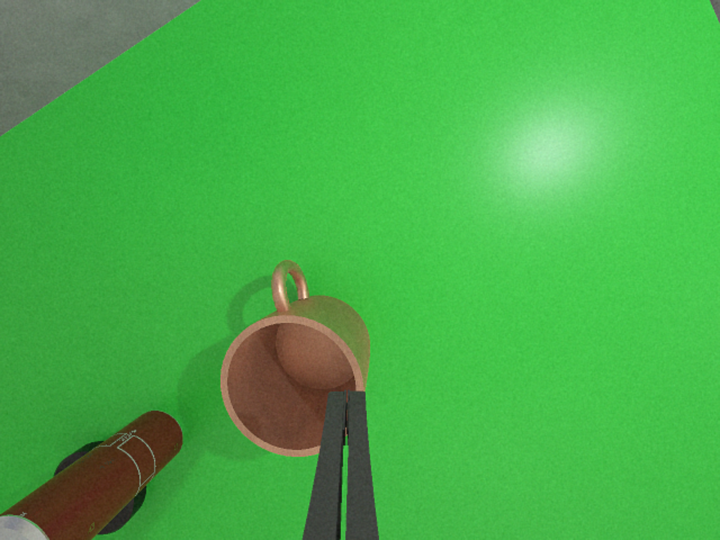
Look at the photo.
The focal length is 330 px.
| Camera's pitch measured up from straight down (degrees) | 9 deg |
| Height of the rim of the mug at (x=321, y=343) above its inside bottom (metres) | 0.08 metres |
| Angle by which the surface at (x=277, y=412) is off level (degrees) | 89 deg |
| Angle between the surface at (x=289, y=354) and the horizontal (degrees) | 0 deg |
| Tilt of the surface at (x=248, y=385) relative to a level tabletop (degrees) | 89 deg |
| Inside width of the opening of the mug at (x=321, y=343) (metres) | 0.09 metres |
